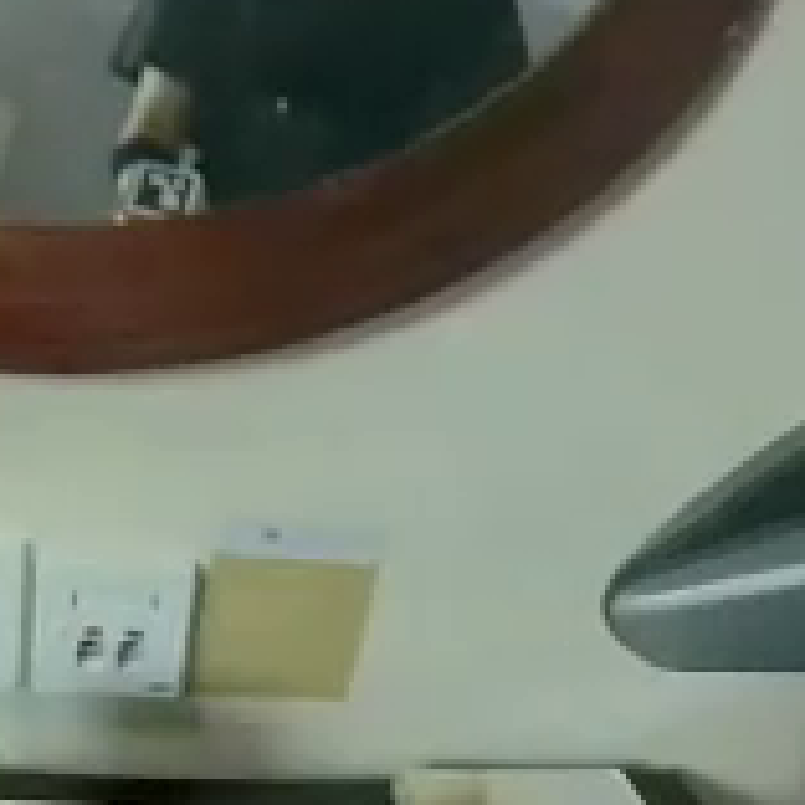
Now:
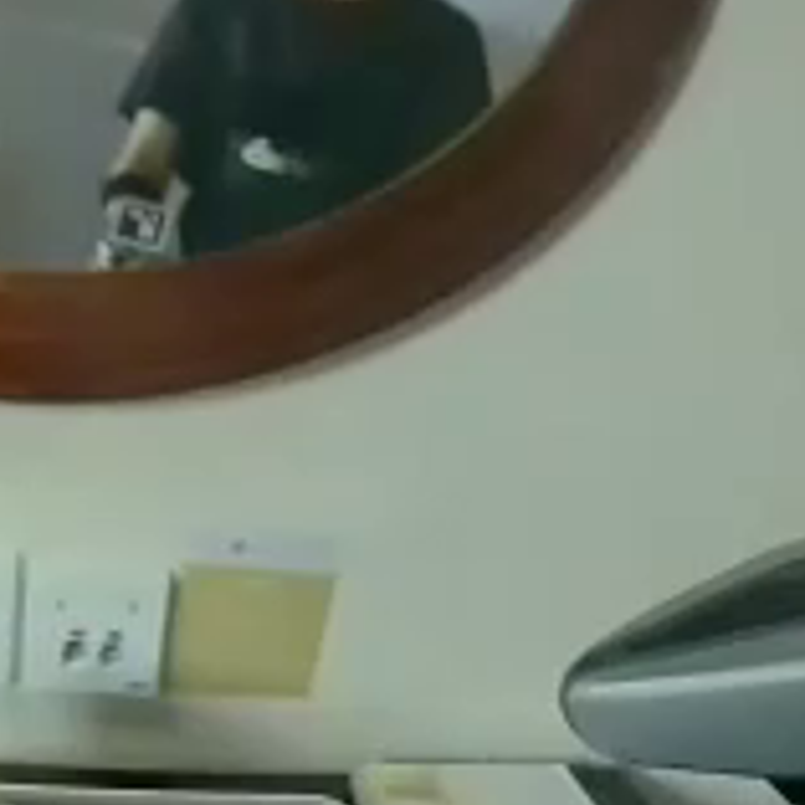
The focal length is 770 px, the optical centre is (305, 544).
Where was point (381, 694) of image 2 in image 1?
[425, 696]
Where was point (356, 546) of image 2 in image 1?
[398, 532]
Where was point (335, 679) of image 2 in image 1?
[375, 679]
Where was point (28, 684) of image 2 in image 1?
[38, 687]
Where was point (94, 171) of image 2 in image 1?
[106, 137]
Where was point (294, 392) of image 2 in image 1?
[330, 364]
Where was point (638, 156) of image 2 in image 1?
[704, 107]
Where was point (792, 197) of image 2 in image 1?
out of view
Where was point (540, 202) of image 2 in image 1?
[603, 154]
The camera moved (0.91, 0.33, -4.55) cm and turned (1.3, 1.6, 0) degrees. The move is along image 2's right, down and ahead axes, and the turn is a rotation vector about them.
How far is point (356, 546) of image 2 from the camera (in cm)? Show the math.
Match in image 1: (398, 532)
Lens distortion: small
With the camera's turn undone = (398, 532) rotated by (-1.3, -1.6, 0) degrees = (376, 549)
Parallax in x = 376 - 356 = 20 px
Pixels from centre = 376 - 305 = 71 px
Depth = (focal length · move right - pixels from centre · move ahead) / parallax = (770 · 0.91 - 71 · (-4.55)) / 20 = (700.7 - (-323.05)) / 20 = 1023.75 / 20 = 51.2 cm
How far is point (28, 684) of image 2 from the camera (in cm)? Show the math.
Match in image 1: (38, 687)
Lens distortion: too large to triangulate
Estimated depth ≈ 47.6 cm
